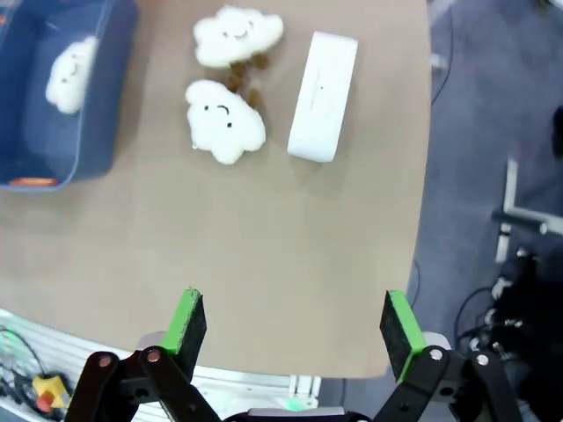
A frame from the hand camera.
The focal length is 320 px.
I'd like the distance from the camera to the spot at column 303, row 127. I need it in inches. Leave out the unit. 11.8
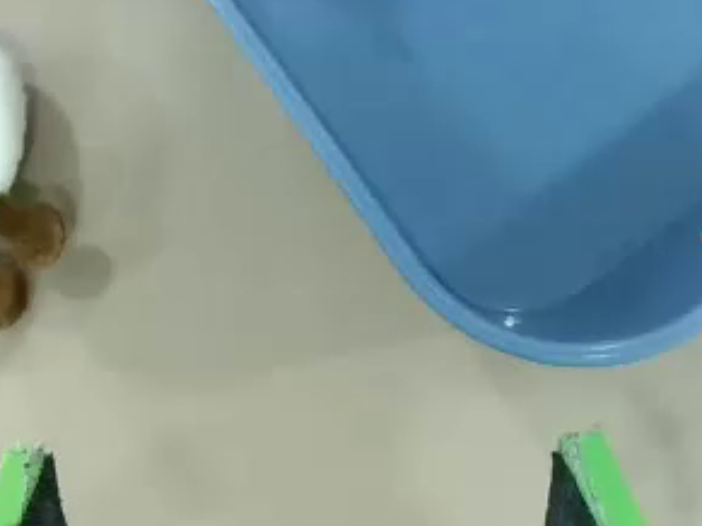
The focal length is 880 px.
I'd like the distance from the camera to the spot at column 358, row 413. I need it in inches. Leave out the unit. 9.5
